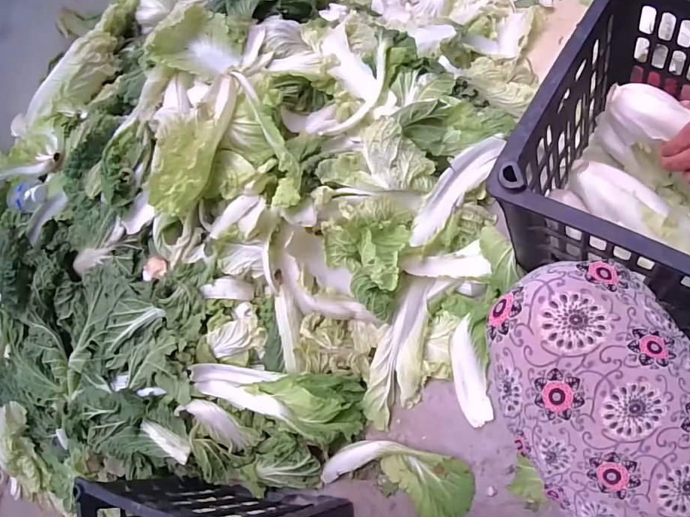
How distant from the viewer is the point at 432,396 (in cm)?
63.2

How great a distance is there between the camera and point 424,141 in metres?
0.65

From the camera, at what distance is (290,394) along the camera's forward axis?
0.63m

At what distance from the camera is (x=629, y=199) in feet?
1.48

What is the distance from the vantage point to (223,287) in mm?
683

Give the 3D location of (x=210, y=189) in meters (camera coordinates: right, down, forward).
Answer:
(-0.212, -0.106, 0.687)

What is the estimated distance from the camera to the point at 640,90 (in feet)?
1.35

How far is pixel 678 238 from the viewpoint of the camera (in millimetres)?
419

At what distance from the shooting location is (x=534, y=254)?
0.51 meters

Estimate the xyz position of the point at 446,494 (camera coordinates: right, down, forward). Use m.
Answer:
(0.124, 0.328, 0.575)

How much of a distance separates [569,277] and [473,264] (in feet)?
1.22

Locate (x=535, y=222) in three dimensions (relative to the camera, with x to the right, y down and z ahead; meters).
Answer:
(0.187, -0.039, 0.435)

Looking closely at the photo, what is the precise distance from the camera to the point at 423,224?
2.112ft
